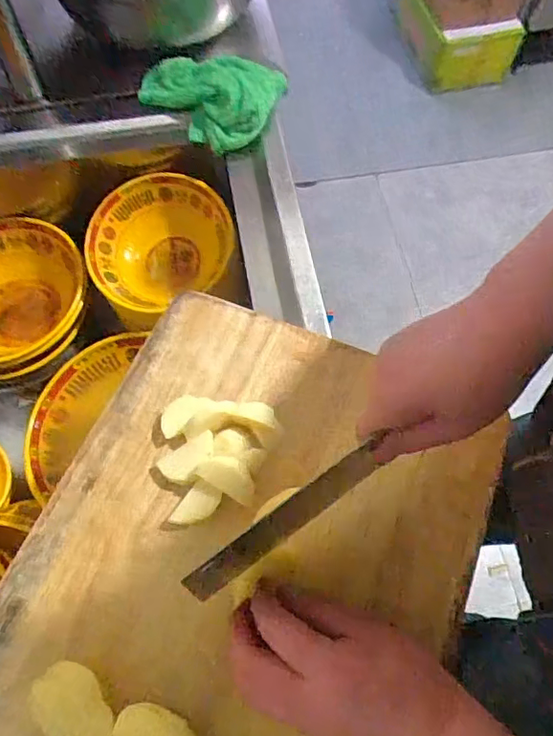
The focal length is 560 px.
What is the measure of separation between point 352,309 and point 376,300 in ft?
0.26

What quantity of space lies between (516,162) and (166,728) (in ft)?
5.88

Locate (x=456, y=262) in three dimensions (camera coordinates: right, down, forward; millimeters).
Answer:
(524, -307, 1624)

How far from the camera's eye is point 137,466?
1.486ft

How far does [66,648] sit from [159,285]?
0.41 m

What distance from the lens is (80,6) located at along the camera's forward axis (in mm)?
634

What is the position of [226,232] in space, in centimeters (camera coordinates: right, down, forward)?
(-6.0, -16.0, 66.2)

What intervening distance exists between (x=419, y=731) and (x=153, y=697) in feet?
0.58

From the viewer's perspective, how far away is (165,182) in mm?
672

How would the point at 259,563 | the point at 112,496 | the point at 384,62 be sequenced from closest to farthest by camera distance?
1. the point at 259,563
2. the point at 112,496
3. the point at 384,62

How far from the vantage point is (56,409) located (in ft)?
2.13

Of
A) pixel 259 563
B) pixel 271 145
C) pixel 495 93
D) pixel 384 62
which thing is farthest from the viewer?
pixel 495 93

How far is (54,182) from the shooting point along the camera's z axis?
27.06 inches

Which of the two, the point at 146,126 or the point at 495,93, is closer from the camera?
the point at 146,126

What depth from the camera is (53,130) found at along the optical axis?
2.155 feet

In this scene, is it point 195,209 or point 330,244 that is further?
point 330,244

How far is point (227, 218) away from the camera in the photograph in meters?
0.66

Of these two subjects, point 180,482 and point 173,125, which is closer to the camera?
point 180,482

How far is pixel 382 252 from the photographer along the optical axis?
1575 mm

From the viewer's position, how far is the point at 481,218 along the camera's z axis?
5.342 ft

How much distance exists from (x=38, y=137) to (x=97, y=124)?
0.07m

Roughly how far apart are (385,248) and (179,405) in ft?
4.04

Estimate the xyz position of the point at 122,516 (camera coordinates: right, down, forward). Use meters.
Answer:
(-0.120, 0.116, 0.436)
